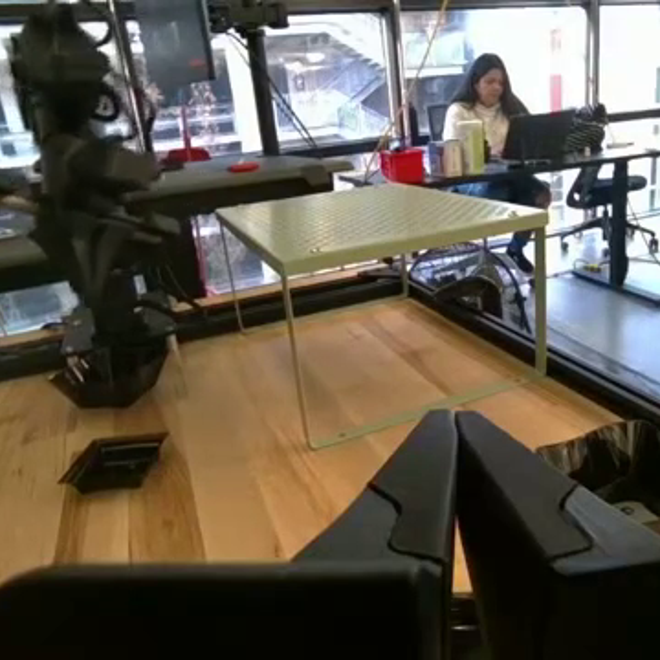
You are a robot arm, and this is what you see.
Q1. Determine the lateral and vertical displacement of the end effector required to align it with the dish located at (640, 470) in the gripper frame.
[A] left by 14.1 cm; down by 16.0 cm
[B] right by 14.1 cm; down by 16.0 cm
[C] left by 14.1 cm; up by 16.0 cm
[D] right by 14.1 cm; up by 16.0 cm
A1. [B]

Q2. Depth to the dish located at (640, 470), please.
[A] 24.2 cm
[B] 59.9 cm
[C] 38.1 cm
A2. [C]

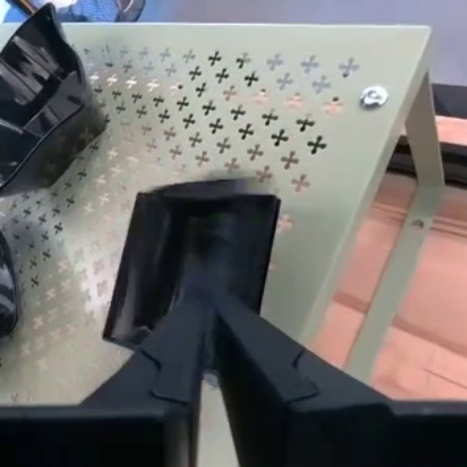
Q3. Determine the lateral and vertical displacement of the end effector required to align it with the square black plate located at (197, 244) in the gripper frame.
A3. Left by 0.2 cm; up by 0.1 cm

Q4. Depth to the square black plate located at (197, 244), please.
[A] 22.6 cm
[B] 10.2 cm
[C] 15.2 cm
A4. [C]

